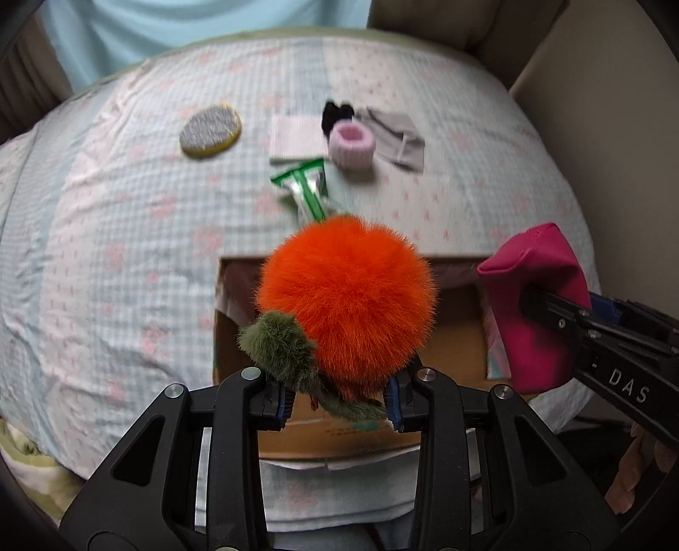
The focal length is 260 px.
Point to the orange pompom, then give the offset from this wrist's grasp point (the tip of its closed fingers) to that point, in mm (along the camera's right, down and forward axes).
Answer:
(346, 297), offset (2, -24, -50)

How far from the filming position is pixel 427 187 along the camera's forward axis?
368 millimetres

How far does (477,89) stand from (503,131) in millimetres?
150

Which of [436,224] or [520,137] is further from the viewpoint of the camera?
[520,137]

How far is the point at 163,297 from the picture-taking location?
0.897 ft

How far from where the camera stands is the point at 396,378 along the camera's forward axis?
80 millimetres

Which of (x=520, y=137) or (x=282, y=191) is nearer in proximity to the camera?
(x=282, y=191)

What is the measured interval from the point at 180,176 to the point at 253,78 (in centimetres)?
25.2

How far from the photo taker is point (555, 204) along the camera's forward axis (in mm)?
400

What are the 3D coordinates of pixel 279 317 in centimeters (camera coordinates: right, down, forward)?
(-1.8, 1.7, 7.6)

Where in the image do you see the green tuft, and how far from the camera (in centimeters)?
(280, 343), 7.3 centimeters

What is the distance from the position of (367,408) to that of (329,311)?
4.1cm

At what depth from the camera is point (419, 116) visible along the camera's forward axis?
0.415 metres

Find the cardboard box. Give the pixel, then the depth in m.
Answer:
(450, 339), 0.293 m

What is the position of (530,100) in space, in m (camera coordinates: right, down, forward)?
(0.647, -0.545, 0.582)

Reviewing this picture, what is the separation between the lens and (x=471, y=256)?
235 millimetres

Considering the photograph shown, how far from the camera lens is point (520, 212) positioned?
378mm

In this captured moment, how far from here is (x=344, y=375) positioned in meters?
0.076

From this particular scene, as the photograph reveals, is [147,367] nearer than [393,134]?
Yes

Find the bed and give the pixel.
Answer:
(106, 254)

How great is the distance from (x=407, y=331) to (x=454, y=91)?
0.605 meters
